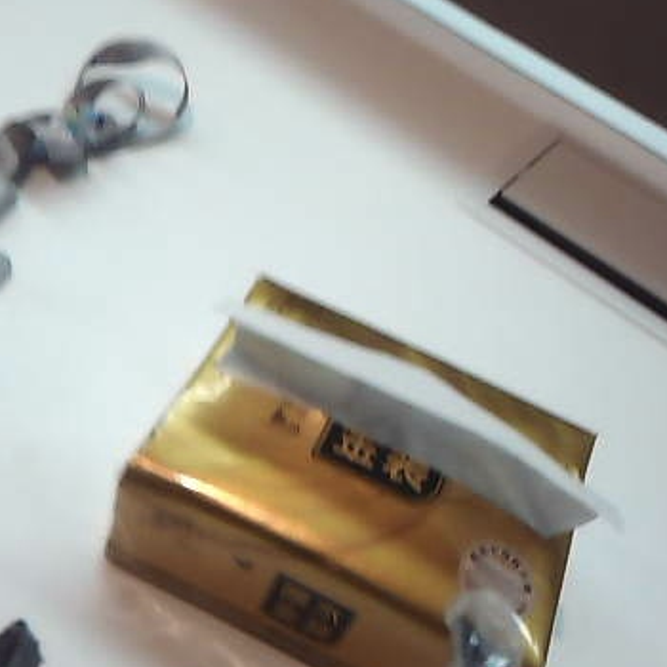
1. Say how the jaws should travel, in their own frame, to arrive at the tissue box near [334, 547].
0.008 meters right, then 0.112 meters down, then 0.113 meters forward.
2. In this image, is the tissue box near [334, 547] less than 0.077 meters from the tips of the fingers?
No.
